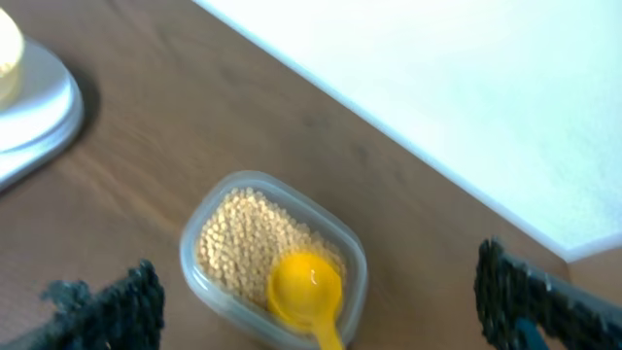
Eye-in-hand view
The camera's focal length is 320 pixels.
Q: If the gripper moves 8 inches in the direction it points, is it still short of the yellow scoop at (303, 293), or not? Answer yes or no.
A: no
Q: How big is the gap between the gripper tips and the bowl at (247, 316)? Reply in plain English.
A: The gap between the jaw tips and the bowl at (247, 316) is about 6.4 inches.
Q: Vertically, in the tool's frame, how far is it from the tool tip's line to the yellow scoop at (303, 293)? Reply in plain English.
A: In the tool frame, the up-or-down offset from the tool line to the yellow scoop at (303, 293) is 5.4 inches down.
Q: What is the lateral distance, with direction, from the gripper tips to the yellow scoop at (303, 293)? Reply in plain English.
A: The left-right offset of the yellow scoop at (303, 293) with respect to the end effector is 0.2 inches left.
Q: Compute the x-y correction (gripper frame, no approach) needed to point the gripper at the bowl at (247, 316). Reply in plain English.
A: The sideways and vertical offset from the gripper's axis to the bowl at (247, 316) is 1.8 inches left and 4.8 inches down.
